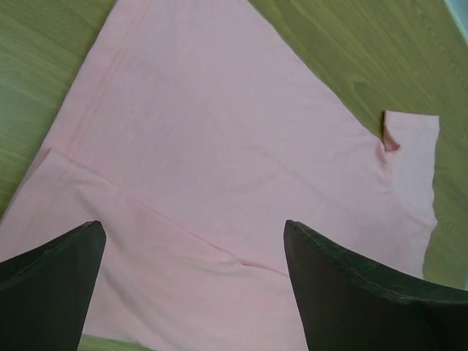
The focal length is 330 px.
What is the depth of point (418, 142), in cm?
52.1
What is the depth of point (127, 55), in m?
0.26
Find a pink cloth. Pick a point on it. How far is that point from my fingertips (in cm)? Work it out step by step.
Where the fingertips would meet: at (193, 228), depth ≈ 14.9 cm
Pink cloth: at (196, 136), depth ≈ 30.1 cm
Ahead = object depth - fingertip depth = 30.1 - 14.9 = 15.2 cm
Right of the fingertips ≈ -0.4 cm
Down from the fingertips ≈ -6.6 cm
Straight-line distance = sqrt(ahead^2 + right^2 + down^2) = sqrt(15.2^2 + (-0.4)^2 + (-6.6)^2) = 16.6 cm
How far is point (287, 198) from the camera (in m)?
0.37
